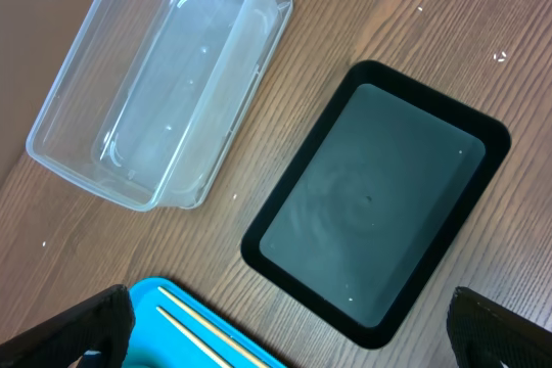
Based on this photo, does the end effector appear right of the chopstick at (201, 346)? True or false?

True

Name the horizontal direction in the image that the black tray at (380, 172) should be moved to align with the gripper.

Left

Regarding the picture, is the chopstick at (201, 346) down or up from the black tray at (380, 172)?

Down

